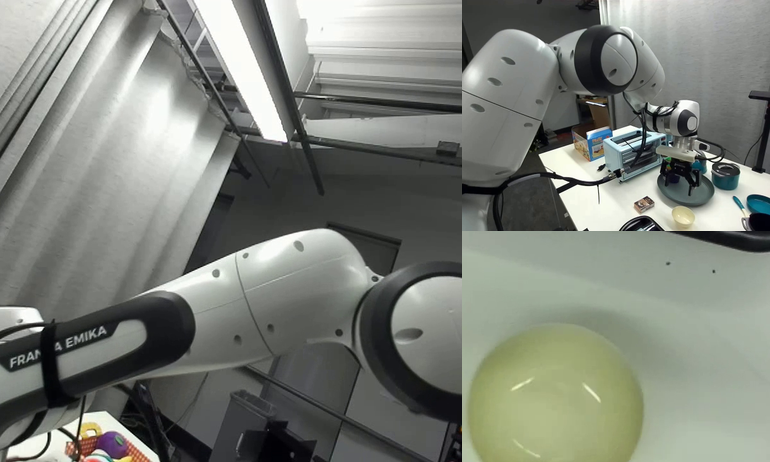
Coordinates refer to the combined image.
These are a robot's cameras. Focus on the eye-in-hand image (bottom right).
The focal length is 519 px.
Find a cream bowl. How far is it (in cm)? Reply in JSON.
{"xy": [555, 412], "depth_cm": 28.0}
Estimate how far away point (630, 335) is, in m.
0.28
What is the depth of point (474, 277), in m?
0.28
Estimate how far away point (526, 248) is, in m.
0.27
